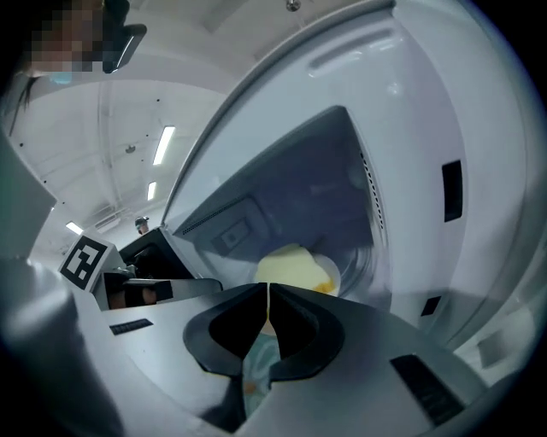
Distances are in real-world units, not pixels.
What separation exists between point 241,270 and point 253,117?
31.3 cm

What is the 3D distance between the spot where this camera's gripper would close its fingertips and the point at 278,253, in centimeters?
13.0

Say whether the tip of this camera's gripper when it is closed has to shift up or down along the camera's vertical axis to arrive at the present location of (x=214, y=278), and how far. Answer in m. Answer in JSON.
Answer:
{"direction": "down", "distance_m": 0.074}

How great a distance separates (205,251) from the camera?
0.251 meters

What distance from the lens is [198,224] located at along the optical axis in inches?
9.51

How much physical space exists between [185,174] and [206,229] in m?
0.193

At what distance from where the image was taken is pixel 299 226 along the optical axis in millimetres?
352

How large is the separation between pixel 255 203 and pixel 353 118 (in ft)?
1.184

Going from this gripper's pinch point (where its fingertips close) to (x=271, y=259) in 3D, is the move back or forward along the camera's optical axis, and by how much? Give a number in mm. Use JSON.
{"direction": "forward", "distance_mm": 123}

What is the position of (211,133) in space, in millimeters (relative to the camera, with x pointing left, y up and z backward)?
(34, 48, -62)

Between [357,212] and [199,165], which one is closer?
[199,165]

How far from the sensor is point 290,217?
359 mm

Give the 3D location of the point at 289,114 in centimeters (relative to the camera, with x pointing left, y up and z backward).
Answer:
(-0.7, 4.0, -4.2)

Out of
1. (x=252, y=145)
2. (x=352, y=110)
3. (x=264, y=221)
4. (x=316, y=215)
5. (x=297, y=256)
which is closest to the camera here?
(x=352, y=110)

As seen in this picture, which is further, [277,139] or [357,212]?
[357,212]

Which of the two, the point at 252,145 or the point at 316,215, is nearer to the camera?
the point at 252,145

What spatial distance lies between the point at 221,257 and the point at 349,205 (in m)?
0.315

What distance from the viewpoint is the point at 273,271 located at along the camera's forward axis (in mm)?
193

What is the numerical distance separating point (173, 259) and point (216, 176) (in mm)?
220

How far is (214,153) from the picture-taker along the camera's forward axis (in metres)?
0.068

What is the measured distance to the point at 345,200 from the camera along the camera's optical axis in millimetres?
261

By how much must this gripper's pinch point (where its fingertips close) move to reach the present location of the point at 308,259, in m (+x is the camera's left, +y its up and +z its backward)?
(-0.059, -0.007, -0.073)

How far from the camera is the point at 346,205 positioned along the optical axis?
0.871 ft

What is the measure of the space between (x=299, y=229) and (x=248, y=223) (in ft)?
0.497

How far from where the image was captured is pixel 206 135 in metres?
0.062

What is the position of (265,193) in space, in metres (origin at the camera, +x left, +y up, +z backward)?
(0.020, 0.069, -0.360)

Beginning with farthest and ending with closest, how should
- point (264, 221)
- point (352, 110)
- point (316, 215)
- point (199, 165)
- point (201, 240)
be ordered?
point (264, 221)
point (316, 215)
point (201, 240)
point (199, 165)
point (352, 110)
